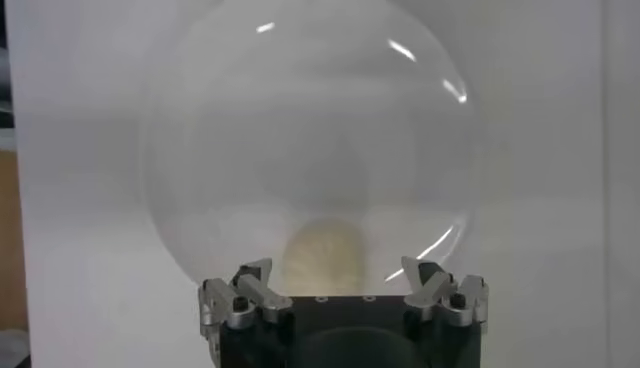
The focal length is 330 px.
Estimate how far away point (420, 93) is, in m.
0.323
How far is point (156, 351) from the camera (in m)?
0.313
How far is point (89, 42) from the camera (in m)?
0.298
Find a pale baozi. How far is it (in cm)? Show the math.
Location: (322, 255)
Endpoints: (283, 258), (365, 258)
Size in pixels = 365 - 283 = 82 px
True size ≈ 8.2 cm
Depth = focal length · true size / size in pixels = 330 · 8.2 / 82 = 33.0 cm
